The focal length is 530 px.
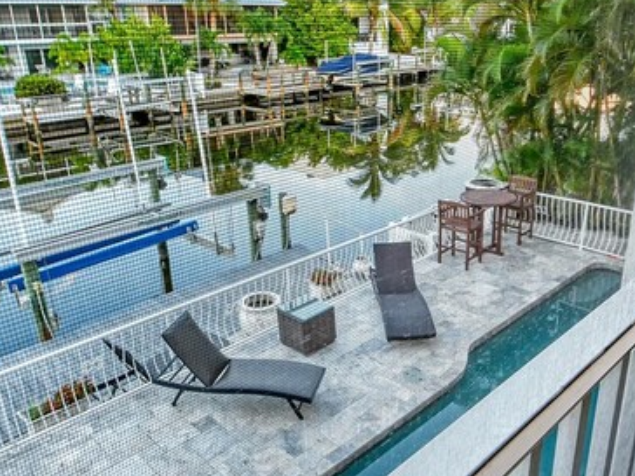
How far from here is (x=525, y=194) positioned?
6.99 metres

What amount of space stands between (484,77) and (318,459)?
5.47 m

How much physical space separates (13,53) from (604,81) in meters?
2.94

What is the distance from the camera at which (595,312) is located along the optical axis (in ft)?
2.90

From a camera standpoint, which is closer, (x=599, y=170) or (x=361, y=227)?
(x=599, y=170)

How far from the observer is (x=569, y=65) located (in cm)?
382

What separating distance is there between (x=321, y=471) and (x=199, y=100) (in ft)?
12.0

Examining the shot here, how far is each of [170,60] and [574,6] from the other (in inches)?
113

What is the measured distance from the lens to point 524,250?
7.22 m

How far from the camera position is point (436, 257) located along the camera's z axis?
7169mm

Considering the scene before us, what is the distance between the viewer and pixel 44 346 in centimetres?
704

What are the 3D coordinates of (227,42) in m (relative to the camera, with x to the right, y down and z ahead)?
(-0.58, -1.29, 3.51)

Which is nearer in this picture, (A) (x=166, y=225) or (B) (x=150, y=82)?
(B) (x=150, y=82)

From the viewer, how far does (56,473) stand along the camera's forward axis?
4.15 metres

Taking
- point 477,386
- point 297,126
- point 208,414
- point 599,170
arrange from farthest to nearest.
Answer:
point 297,126 → point 208,414 → point 477,386 → point 599,170

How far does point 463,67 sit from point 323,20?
3.46 m

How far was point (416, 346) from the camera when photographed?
17.7 feet

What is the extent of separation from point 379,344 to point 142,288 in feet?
14.6

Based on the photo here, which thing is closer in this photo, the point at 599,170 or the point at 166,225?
the point at 599,170

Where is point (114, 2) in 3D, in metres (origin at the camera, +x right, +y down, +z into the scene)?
(-0.91, -1.06, 2.43)

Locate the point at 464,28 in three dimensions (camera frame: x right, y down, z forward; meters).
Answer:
(1.38, -1.94, 4.77)

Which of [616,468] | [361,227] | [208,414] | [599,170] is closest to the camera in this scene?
[616,468]

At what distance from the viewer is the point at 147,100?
550 cm
